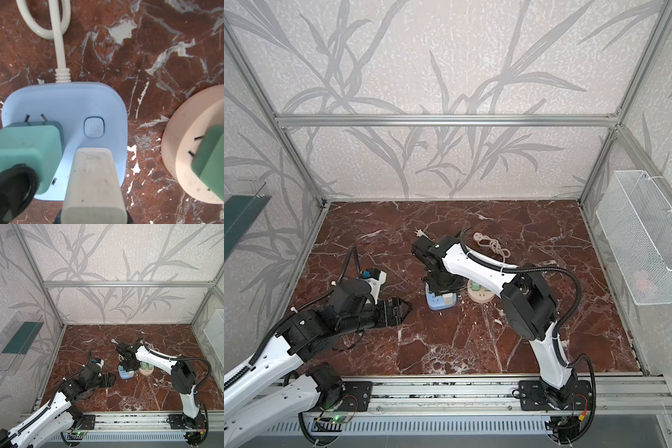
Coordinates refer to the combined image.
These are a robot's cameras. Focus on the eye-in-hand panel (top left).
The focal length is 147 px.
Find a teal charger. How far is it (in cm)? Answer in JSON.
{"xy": [16, 153], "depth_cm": 7.1}
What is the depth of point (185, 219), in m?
0.187
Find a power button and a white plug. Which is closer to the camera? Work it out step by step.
Power button: pixel (94, 130), depth ≈ 11.3 cm
White plug: pixel (94, 192), depth ≈ 7.3 cm
Compare the depths: 7.3 < 11.3
Closer to the camera: white plug
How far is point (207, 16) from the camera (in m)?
0.114
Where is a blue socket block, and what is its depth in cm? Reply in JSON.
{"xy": [68, 106], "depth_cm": 10.8}
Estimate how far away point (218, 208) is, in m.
0.181
